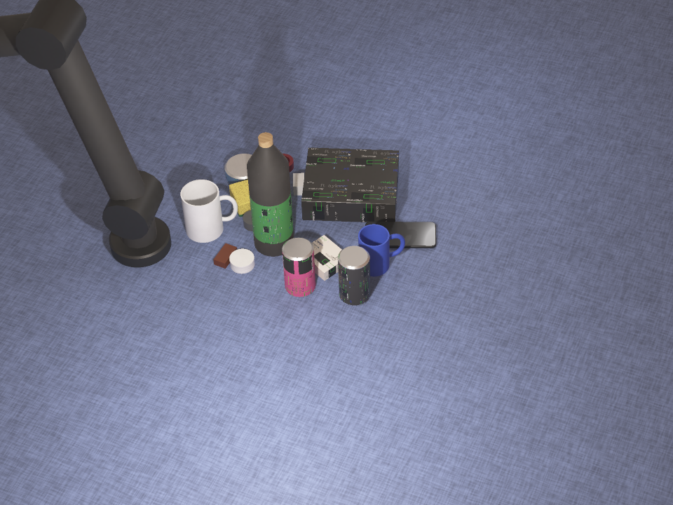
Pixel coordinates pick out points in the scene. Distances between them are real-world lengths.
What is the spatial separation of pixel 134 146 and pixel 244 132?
26.2cm

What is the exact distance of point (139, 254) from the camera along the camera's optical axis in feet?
10.052

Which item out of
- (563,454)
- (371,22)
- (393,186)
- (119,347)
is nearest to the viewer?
(563,454)

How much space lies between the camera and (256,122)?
339.8 centimetres

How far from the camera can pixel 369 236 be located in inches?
119.95

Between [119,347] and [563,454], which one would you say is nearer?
[563,454]

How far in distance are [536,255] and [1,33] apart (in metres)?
1.212

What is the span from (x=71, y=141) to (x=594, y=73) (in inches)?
50.39

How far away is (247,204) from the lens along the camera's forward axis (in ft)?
10.369

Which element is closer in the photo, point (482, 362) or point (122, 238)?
point (482, 362)

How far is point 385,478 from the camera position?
106.15 inches

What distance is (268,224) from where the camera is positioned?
9.917 ft

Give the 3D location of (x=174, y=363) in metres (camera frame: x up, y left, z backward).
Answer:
(-0.227, 0.330, -2.900)

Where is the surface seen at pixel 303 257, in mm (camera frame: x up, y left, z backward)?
(-11, 69, -2927)

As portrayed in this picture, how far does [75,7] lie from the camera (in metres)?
2.721

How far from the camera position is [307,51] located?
3.575 metres

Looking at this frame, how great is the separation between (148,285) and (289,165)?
45.4 cm

